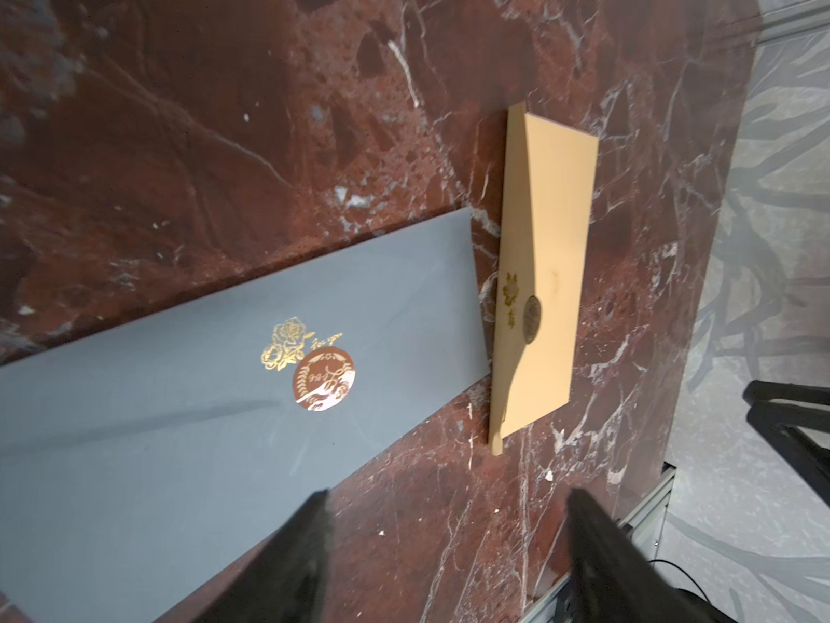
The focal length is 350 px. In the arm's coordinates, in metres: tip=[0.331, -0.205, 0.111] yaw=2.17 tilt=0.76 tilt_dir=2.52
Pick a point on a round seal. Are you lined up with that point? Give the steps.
Round seal: at (324, 370)
Going straight down, the gripper lands at: (313, 387)
Offset right in the picture ~ 0.005 m
Offset up in the picture ~ 0.006 m
Picture right, in the arm's axes = (cos(yaw), sin(yaw)) = (cos(2.17), sin(2.17)) = (-0.564, 0.826)
Picture up, in the arm's axes = (-sin(yaw), cos(yaw)) = (-0.826, -0.564)
Move = offset right * picture right + offset up * picture up = 0.005 * (-0.564, 0.826) + 0.006 * (-0.826, -0.564) = (-0.008, 0.001) m
Goal = tip + move = (0.331, -0.205) + (-0.008, 0.001) = (0.323, -0.204) m
Distance to move = sqrt((-0.008)**2 + 0.001**2) = 0.008 m
Lined up (within 0.02 m)? 0.008 < 0.02, so yes
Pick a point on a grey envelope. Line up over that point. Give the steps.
Grey envelope: at (141, 452)
Going straight down, the gripper lands at: (313, 387)
Offset right in the picture ~ -0.063 m
Offset up in the picture ~ -0.005 m
Picture right, in the arm's axes = (cos(yaw), sin(yaw)) = (cos(2.17), sin(2.17)) = (-0.564, 0.826)
Picture up, in the arm's axes = (-sin(yaw), cos(yaw)) = (-0.826, -0.564)
Move = offset right * picture right + offset up * picture up = -0.063 * (-0.564, 0.826) + (-0.005) * (-0.826, -0.564) = (0.040, -0.049) m
Goal = tip + move = (0.331, -0.205) + (0.040, -0.049) = (0.371, -0.254) m
Distance to move = sqrt(0.040**2 + (-0.049)**2) = 0.063 m
Lined up to begin with (within 0.02 m)? 0.063 >= 0.02, so no
